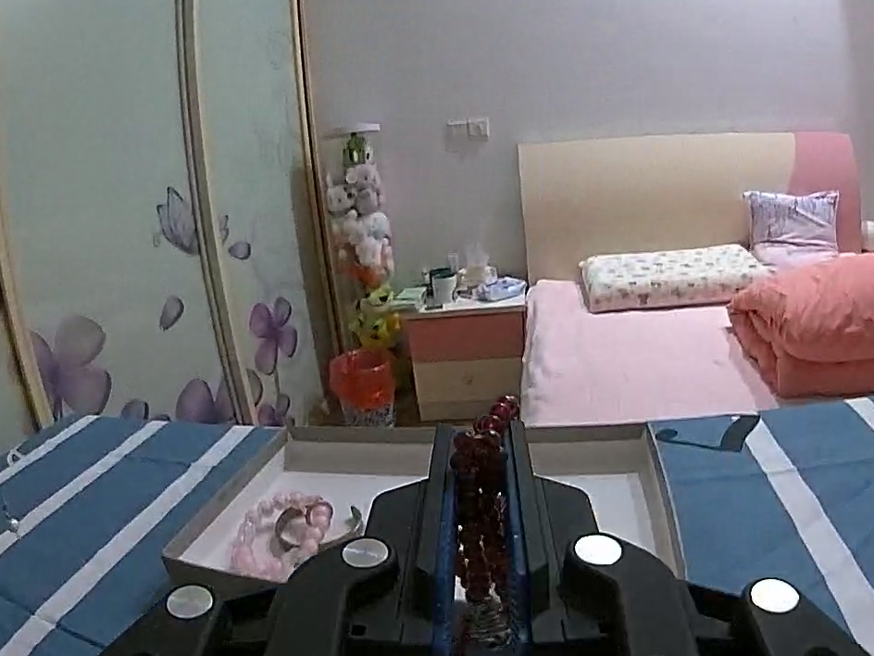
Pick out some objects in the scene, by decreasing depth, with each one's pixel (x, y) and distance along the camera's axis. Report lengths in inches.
red plastic bucket: [363, 382]; 81.0 in
white patterned pillow: [786, 230]; 78.2 in
white patterned pillow: [711, 274]; 71.2 in
white tray: [347, 468]; 18.6 in
white tray: [620, 473]; 16.9 in

